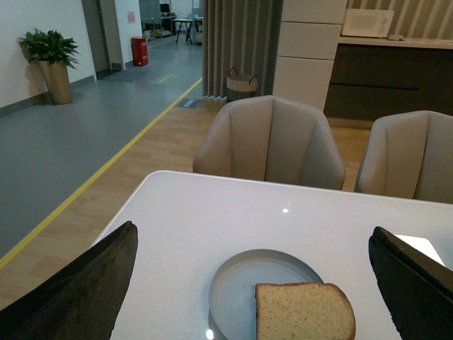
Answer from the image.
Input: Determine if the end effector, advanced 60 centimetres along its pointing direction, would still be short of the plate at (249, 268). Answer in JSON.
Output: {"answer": false}
